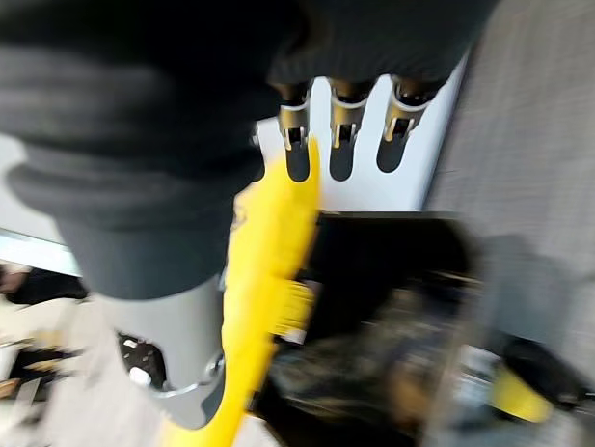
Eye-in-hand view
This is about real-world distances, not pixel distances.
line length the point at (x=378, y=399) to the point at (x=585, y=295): 355 mm
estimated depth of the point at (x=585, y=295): 465 mm
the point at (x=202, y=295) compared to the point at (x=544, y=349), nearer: The point at (x=202, y=295)
